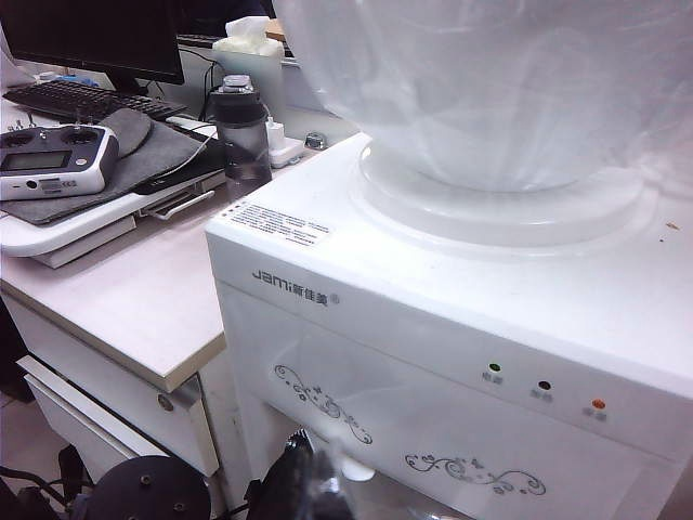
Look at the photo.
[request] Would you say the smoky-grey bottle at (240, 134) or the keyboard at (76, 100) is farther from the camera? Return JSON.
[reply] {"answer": "keyboard"}
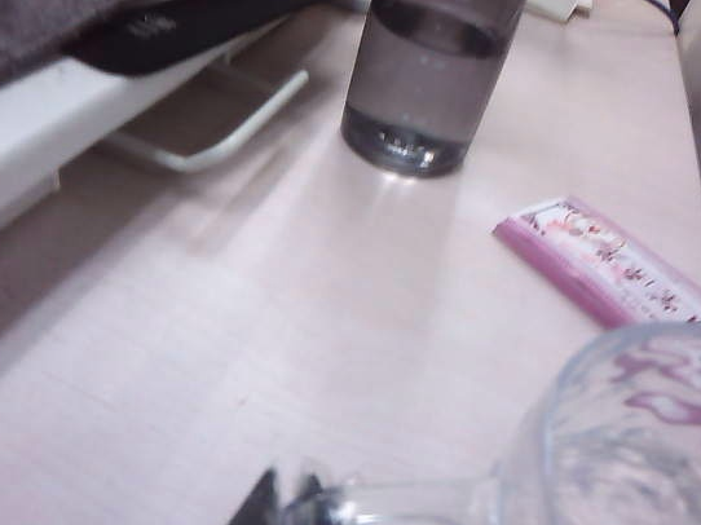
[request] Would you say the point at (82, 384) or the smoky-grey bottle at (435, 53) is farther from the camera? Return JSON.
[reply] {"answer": "smoky-grey bottle at (435, 53)"}
